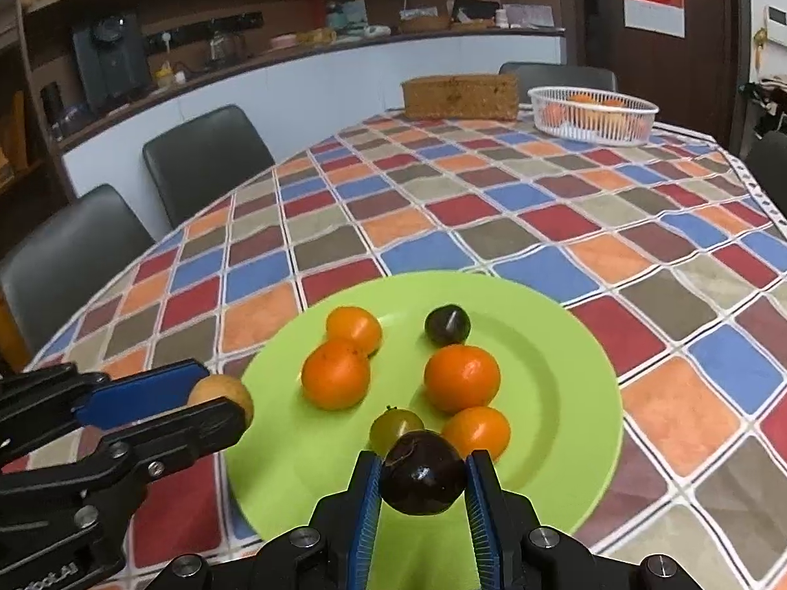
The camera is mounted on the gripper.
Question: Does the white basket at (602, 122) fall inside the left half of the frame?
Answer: No.

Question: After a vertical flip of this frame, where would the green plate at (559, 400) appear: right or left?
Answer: Right.

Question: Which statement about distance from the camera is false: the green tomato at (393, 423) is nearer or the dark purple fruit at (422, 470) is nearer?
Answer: The green tomato is nearer.

